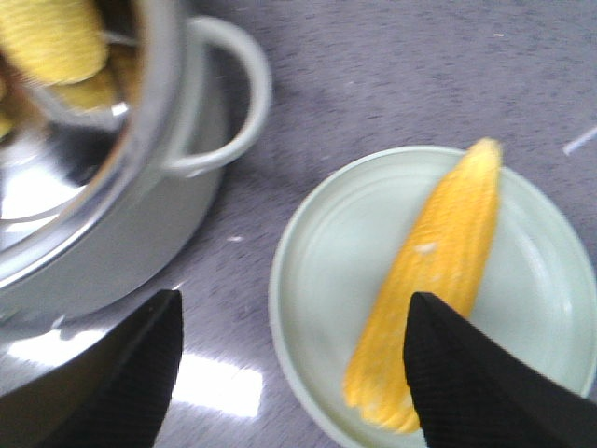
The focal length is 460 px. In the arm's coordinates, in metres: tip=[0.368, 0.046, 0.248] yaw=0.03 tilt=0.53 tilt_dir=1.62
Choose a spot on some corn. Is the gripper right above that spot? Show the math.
Corn: pixel (440, 259)
Going straight down, the gripper lands at: (297, 301)
Error right in the picture ≈ 0.081 m
Error up in the picture ≈ 0.027 m
Picture right, in the arm's axes = (cos(yaw), sin(yaw)) = (cos(0.03), sin(0.03)) = (1.000, 0.030)
Picture up, in the arm's axes = (-sin(yaw), cos(yaw)) = (-0.030, 1.000)
Move = error right × picture right + error up × picture up = 0.081 × (1.000, 0.030) + 0.027 × (-0.030, 1.000) = (0.080, 0.029) m
Target = tip + move = (0.368, 0.046) + (0.080, 0.029) = (0.448, 0.075) m
Length of the move = √(0.080² + 0.029²) = 0.085 m
Lined up (within 0.02 m)? 0.085 ≥ 0.02, so no
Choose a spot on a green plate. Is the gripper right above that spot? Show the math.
Green plate: pixel (535, 305)
Going straight down, the gripper lands at: (297, 301)
Error right in the picture ≈ 0.152 m
Error up in the picture ≈ 0.000 m
Picture right, in the arm's axes = (cos(yaw), sin(yaw)) = (cos(0.03), sin(0.03)) = (1.000, 0.030)
Picture up, in the arm's axes = (-sin(yaw), cos(yaw)) = (-0.030, 1.000)
Move = error right × picture right + error up × picture up = 0.152 × (1.000, 0.030) + 0.000 × (-0.030, 1.000) = (0.152, 0.005) m
Target = tip + move = (0.368, 0.046) + (0.152, 0.005) = (0.520, 0.051) m
Length of the move = √(0.152² + 0.005²) = 0.152 m
Lined up (within 0.02 m)? 0.152 ≥ 0.02, so no
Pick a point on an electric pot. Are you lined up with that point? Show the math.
Electric pot: pixel (76, 254)
Going straight down, the gripper lands at: (297, 301)
Error right in the picture ≈ -0.090 m
Error up in the picture ≈ 0.022 m
Picture right, in the arm's axes = (cos(yaw), sin(yaw)) = (cos(0.03), sin(0.03)) = (1.000, 0.030)
Picture up, in the arm's axes = (-sin(yaw), cos(yaw)) = (-0.030, 1.000)
Move = error right × picture right + error up × picture up = -0.090 × (1.000, 0.030) + 0.022 × (-0.030, 1.000) = (-0.091, 0.019) m
Target = tip + move = (0.368, 0.046) + (-0.091, 0.019) = (0.277, 0.065) m
Length of the move = √((-0.091)² + 0.019²) = 0.093 m
Lined up (within 0.02 m)? 0.093 ≥ 0.02, so no
